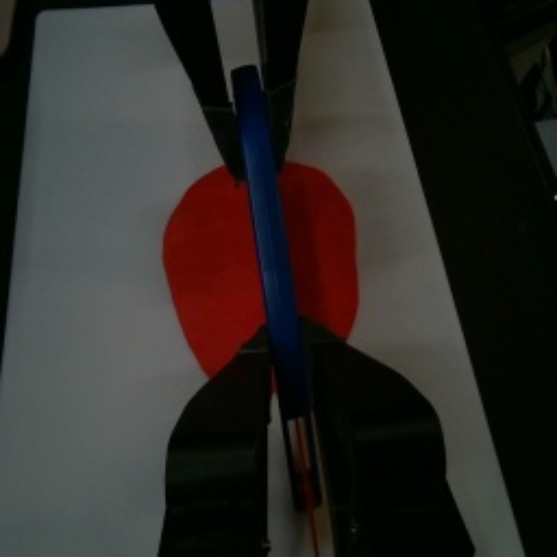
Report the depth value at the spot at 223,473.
It's about 7.0 cm away.
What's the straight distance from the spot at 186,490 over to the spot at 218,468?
It's about 0.7 cm.
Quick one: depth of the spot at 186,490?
Close to 7.0 cm.
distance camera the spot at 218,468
It's roughly 7.0 cm from the lens.
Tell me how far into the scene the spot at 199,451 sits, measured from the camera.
The depth is 7.0 cm.
